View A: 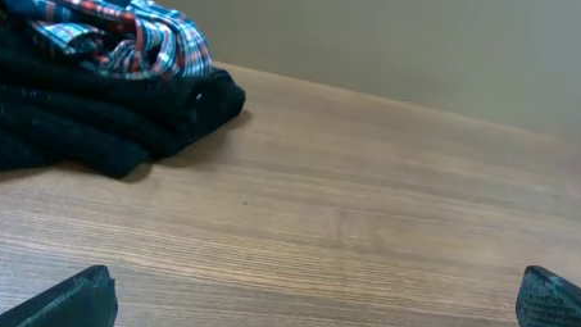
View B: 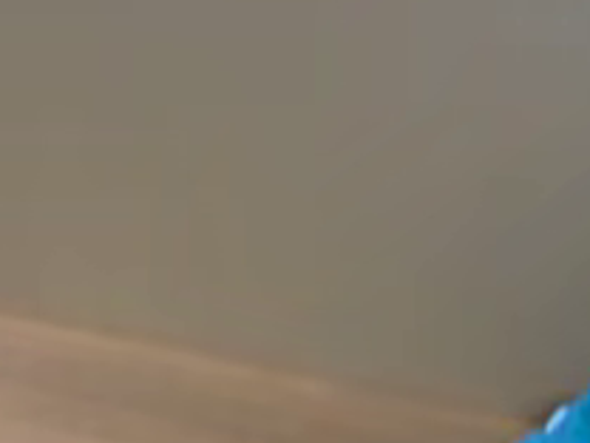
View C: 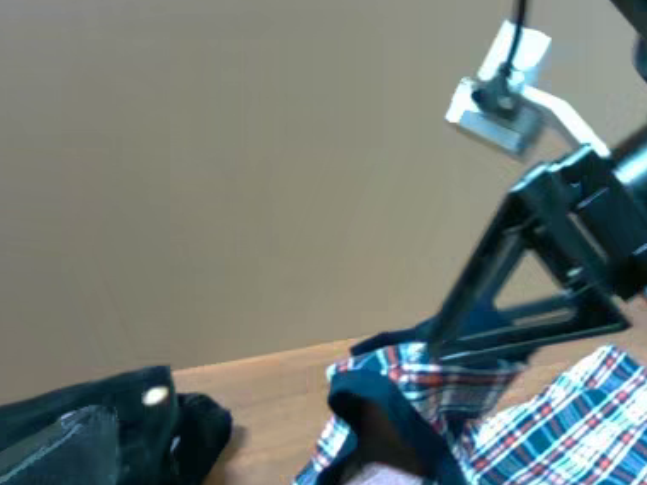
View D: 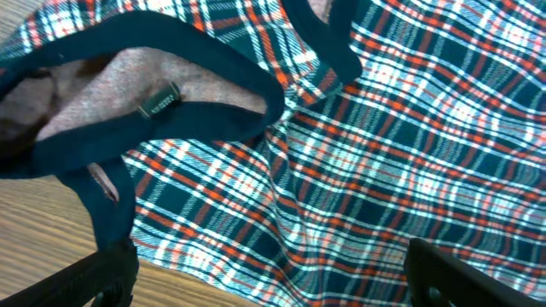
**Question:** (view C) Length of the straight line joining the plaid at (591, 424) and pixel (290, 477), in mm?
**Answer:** Around 295mm.

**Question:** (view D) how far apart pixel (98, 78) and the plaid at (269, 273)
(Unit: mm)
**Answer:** Around 200mm.

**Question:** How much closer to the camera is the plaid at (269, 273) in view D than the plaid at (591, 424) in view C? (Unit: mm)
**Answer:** 277mm.

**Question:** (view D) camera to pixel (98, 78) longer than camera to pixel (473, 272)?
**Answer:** Yes.

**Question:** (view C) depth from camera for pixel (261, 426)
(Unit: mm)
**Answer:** Around 585mm.

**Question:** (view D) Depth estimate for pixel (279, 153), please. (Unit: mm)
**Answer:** Around 205mm.

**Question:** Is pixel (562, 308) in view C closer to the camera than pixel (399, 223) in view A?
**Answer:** Yes.

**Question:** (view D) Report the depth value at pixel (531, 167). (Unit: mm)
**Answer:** Around 258mm.

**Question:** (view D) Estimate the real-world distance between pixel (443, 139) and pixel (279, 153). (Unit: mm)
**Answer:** Around 149mm.

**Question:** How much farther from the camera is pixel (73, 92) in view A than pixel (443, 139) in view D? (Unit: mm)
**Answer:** 115mm.

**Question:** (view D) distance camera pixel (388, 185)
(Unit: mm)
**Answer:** Around 241mm.

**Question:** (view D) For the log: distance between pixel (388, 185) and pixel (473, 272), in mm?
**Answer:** Around 181mm.

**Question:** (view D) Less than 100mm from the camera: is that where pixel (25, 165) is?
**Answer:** No.

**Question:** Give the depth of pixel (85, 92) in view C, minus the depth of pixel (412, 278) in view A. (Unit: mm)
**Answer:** 235mm.

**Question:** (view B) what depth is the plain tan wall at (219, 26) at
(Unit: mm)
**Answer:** Around 593mm.

